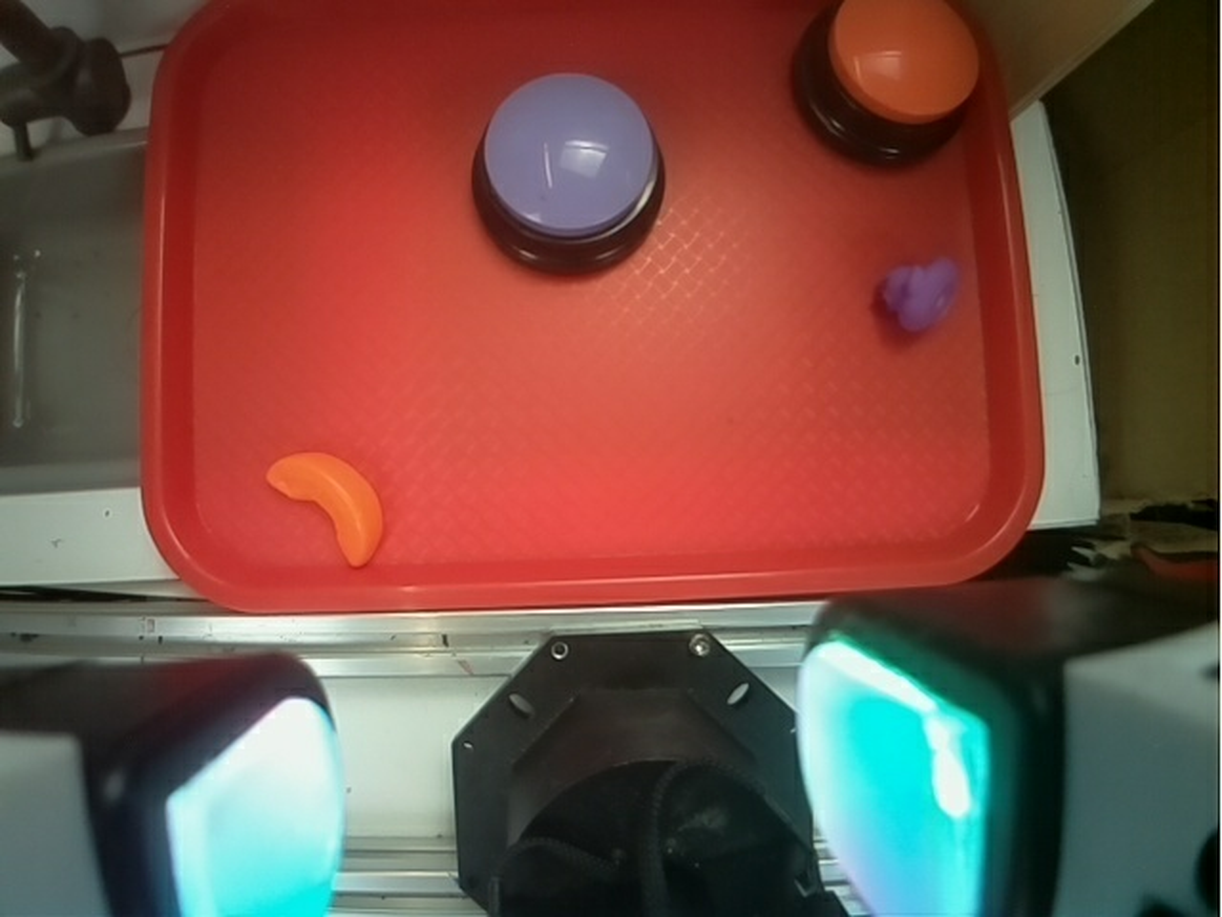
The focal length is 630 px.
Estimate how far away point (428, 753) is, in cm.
29.6
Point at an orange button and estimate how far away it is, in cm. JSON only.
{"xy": [900, 54], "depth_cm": 27.7}
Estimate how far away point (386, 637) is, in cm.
29.8
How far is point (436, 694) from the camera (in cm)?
29.6
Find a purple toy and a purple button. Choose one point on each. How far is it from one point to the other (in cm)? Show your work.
Purple toy: at (919, 295), depth ≈ 29.3 cm
Purple button: at (566, 153), depth ≈ 27.4 cm
Difference across the image ≈ 17.7 cm
Depth difference = 29.3 − 27.4 = 1.9 cm
Total distance = √(difference across the image² + depth difference²) = √(17.7² + 1.9²) = 17.8 cm
